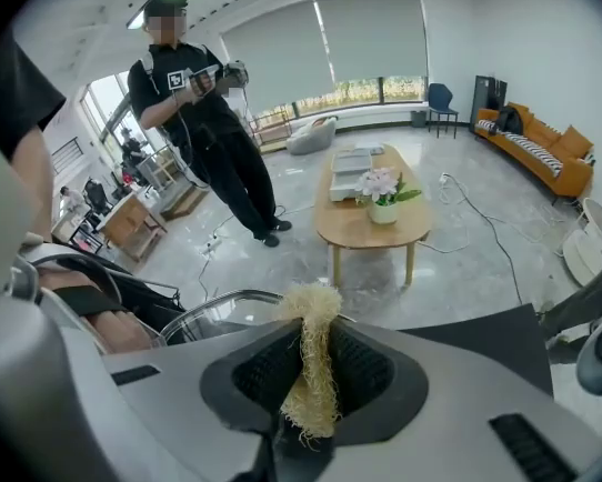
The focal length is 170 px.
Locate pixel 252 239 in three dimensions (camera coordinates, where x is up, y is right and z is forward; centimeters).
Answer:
(1.5, -43.0, 147.9)

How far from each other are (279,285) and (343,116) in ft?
10.180

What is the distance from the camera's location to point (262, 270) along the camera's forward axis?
3.990 feet

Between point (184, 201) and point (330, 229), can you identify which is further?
point (184, 201)

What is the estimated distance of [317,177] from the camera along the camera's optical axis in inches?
73.62

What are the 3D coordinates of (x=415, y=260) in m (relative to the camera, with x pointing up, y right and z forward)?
(-0.122, 0.700, 0.886)

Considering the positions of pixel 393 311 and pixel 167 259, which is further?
pixel 167 259

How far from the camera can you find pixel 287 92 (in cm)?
249.0

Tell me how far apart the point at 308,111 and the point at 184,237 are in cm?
303.9

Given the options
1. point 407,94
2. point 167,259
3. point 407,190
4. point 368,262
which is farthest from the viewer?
point 407,94

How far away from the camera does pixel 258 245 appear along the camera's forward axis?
1404 mm

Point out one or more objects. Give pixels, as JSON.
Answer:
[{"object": "tan fibre scrubber", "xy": [313, 364]}]

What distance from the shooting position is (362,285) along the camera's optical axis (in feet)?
2.976

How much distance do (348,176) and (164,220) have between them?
3084 millimetres

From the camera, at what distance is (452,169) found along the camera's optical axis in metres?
1.306

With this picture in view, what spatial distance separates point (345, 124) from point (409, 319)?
326.9cm

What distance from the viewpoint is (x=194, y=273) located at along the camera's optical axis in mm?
1414

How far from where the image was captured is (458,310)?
62.1cm
